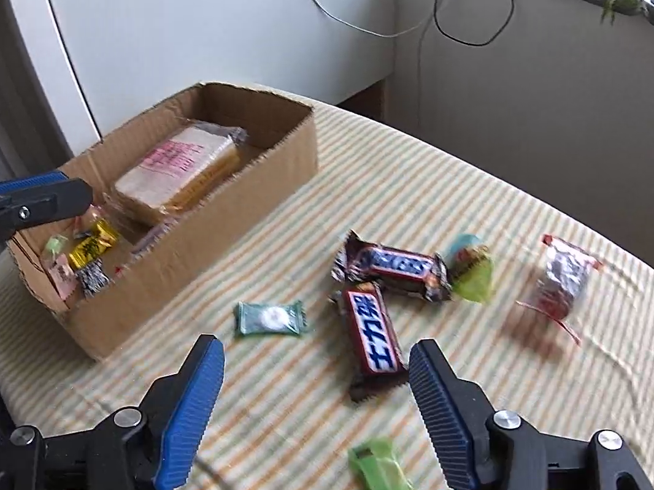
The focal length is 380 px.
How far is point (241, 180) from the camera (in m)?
0.255
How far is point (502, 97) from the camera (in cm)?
60.9
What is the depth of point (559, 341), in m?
0.218
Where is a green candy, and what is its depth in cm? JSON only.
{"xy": [383, 481], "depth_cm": 17.1}
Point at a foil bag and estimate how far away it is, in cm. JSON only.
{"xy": [562, 284], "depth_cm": 21.5}
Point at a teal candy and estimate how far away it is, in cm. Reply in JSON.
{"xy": [271, 318], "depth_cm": 24.5}
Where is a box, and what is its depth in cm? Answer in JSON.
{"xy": [213, 229], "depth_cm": 26.0}
